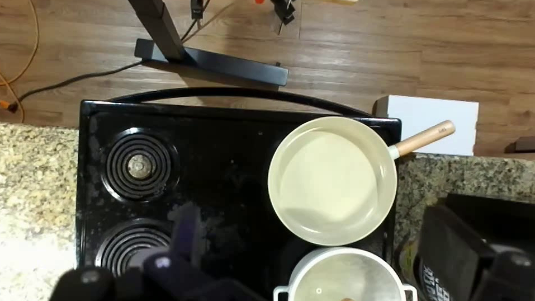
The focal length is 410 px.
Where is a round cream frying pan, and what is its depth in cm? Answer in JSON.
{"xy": [331, 178], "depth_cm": 96.2}
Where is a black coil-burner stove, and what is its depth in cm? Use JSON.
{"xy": [222, 145], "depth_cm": 96.5}
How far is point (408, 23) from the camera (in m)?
1.833
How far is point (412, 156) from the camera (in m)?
1.036
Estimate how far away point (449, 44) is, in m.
1.845
